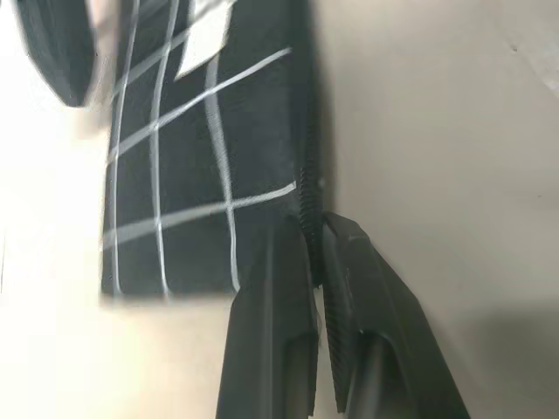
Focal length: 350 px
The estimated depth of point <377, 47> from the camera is 0.101m.
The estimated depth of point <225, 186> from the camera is 0.114m.
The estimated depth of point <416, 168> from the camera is 0.091m.
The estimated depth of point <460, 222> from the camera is 0.085m.
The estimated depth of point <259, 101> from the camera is 0.112m.
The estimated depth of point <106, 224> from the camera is 0.166m.
